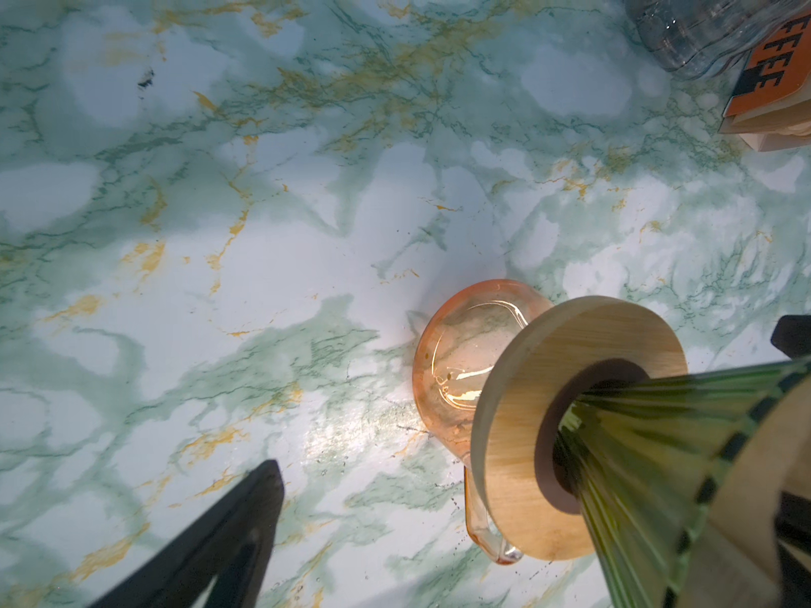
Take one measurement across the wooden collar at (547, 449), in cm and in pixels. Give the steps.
Real size ≈ 9.1 cm
Opposite edges: (503, 536), (625, 302)
Apparent size = √((625 − 503)² + (536 − 302)²) = 264 px
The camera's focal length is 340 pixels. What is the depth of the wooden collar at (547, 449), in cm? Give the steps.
Depth = focal length × real size / apparent size = 340 × 9.1 / 264 = 11.7 cm
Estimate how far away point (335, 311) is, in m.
0.188
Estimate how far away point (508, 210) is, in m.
0.215
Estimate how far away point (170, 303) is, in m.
0.162
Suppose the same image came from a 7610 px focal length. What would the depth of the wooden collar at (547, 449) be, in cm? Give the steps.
Depth = focal length × real size / apparent size = 7610 × 9.1 / 264 = 262.3 cm
